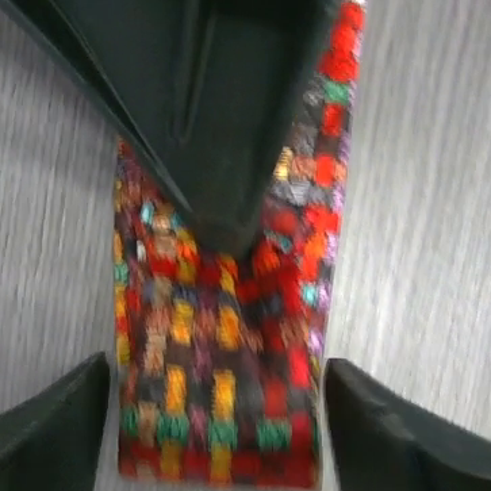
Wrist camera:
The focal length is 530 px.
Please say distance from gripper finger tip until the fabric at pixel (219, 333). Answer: roughly 2 centimetres
